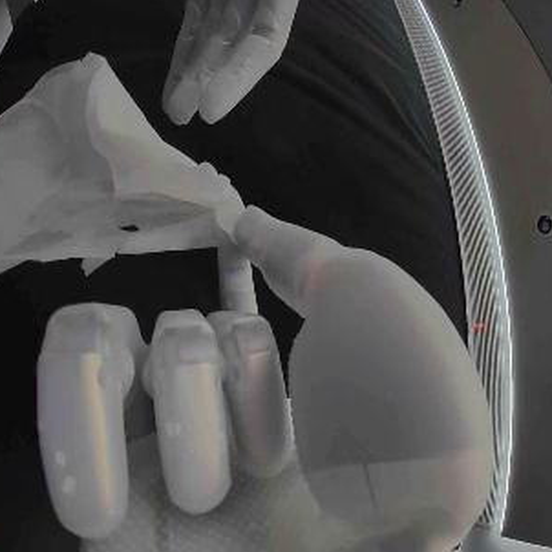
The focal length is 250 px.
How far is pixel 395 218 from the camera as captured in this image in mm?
840

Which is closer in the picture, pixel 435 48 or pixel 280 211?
pixel 280 211

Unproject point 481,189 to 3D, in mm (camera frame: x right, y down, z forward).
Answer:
(1054, -374, 975)

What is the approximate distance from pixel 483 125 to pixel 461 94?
0.827ft

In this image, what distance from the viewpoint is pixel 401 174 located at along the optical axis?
0.913 meters

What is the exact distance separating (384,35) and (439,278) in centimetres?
126.9

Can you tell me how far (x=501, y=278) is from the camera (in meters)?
0.859

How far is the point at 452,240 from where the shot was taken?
102.8 centimetres

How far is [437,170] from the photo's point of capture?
3.576ft

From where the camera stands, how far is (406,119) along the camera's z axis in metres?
1.046

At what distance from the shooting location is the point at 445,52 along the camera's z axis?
1.175 m

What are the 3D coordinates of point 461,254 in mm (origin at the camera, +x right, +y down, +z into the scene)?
(935, -94, 1031)

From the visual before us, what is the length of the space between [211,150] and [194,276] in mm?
252

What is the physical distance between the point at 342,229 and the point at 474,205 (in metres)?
0.885

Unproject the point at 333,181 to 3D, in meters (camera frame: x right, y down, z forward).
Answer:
(0.175, -0.233, 0.726)

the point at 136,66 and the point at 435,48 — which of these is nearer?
the point at 136,66

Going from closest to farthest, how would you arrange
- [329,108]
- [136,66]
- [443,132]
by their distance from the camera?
[136,66], [329,108], [443,132]

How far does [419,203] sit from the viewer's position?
36.94 inches

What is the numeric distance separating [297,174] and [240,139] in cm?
17.4

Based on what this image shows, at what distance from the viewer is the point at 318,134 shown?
28.99 inches

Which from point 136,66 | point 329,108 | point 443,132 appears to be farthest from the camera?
point 443,132

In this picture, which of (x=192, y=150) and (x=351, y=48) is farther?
(x=351, y=48)

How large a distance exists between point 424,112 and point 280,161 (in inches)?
45.01
